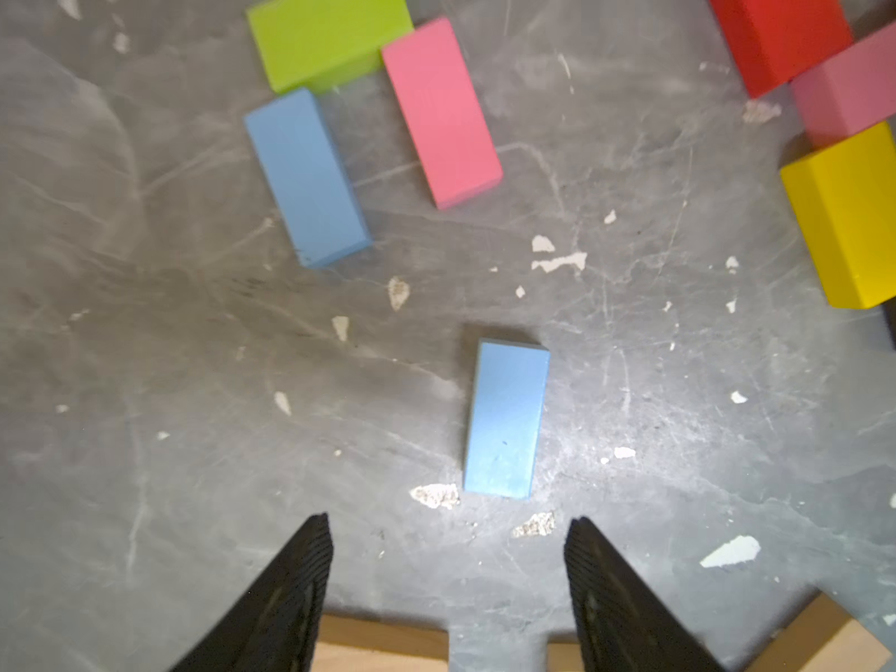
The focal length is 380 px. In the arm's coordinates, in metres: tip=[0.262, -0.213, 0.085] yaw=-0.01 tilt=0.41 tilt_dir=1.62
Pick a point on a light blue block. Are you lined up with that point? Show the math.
Light blue block: at (506, 418)
Going straight down, the gripper lands at: (445, 431)
Gap right in the picture ≈ 0.026 m
Gap up in the picture ≈ 0.011 m
Picture right, in the arm's axes = (cos(yaw), sin(yaw)) = (cos(-0.01), sin(-0.01)) = (1.000, -0.010)
Picture up, in the arm's axes = (-sin(yaw), cos(yaw)) = (0.010, 1.000)
Move = gap right * picture right + gap up * picture up = 0.026 * (1.000, -0.010) + 0.011 * (0.010, 1.000) = (0.026, 0.011) m
Target = tip + move = (0.262, -0.213) + (0.026, 0.011) = (0.288, -0.202) m
Distance to move = sqrt(0.026^2 + 0.011^2) = 0.028 m
Lined up (within 0.02 m)? 0.028 >= 0.02, so no
